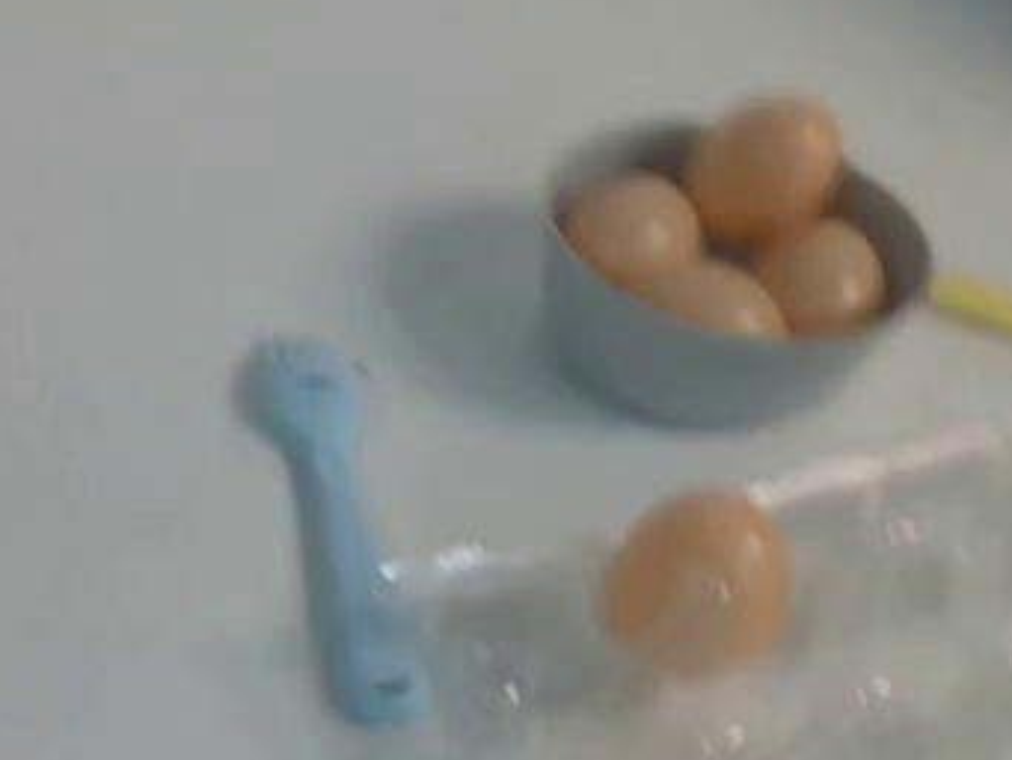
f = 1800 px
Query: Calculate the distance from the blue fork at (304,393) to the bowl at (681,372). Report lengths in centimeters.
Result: 11.1
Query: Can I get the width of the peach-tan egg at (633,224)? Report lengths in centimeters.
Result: 3.6
